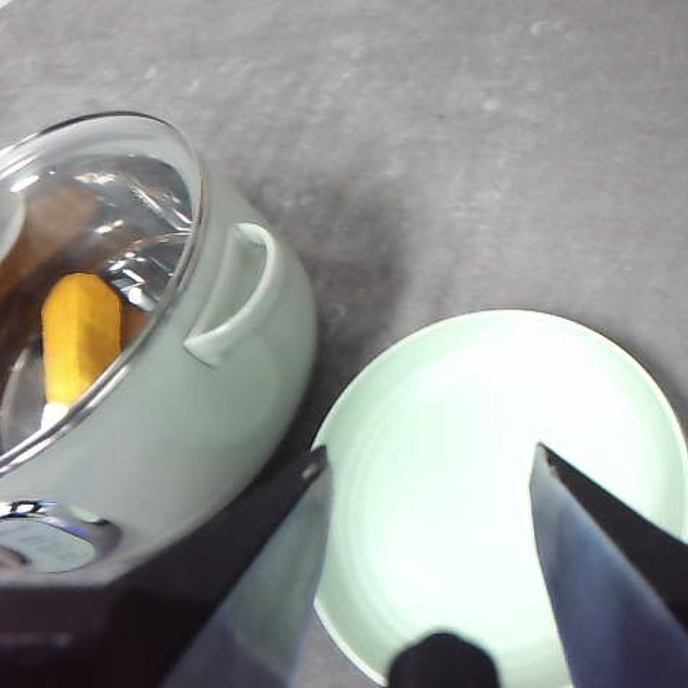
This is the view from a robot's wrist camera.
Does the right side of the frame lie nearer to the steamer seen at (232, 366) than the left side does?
No.
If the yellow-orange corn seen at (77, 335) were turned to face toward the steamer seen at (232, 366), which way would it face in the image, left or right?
Right.
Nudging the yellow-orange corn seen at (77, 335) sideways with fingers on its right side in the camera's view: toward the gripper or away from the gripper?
Away from the gripper.
